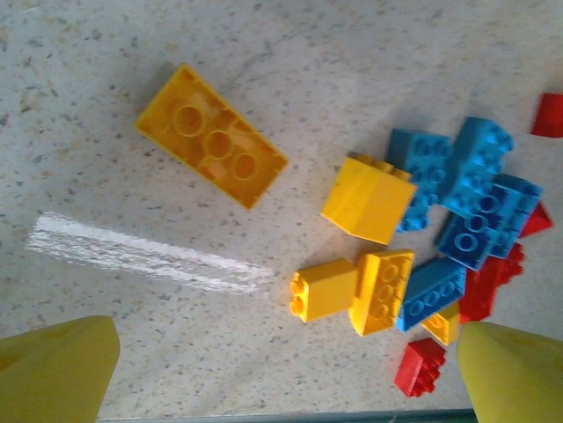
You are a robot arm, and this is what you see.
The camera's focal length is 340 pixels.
Question: Scanning upward from the bottom edge of the image, which of the long blue plastic brick near <436, 282> or the orange-yellow lego near <188, 119> do you hit first?
Answer: the long blue plastic brick

Question: In this photo, which edge of the orange-yellow lego near <188, 119> faces toward the long blue plastic brick near <436, 282>: right or left?
Answer: right

Question: Someone behind the camera is looking at the long blue plastic brick near <436, 282>. Which way should they turn their head to see the yellow brick near <323, 288>, right or left?
Answer: left

Question: Which direction should a lid resting on the orange-yellow lego near <188, 119> be shifted in the image to cover the yellow brick near <323, 288> instead, right or left?
Answer: right

Question: If the camera fired its flash, would the orange-yellow lego near <188, 119> catch more of that light than the long blue plastic brick near <436, 282>?
Answer: yes

Question: With two side-by-side cameras at this spot, which would have the smaller pixel offset between views: the long blue plastic brick near <436, 282> or the orange-yellow lego near <188, 119>?
Answer: the long blue plastic brick

